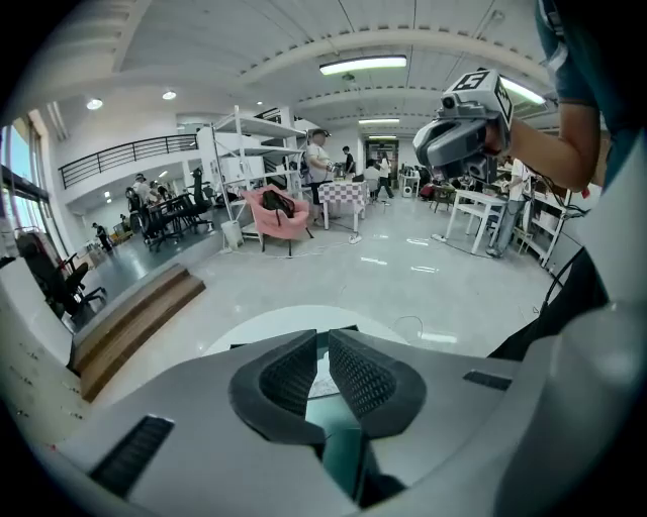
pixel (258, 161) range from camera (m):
8.418
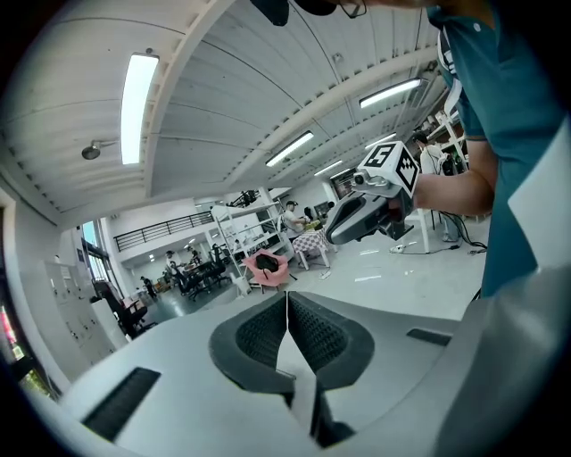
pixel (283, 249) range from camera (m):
8.005
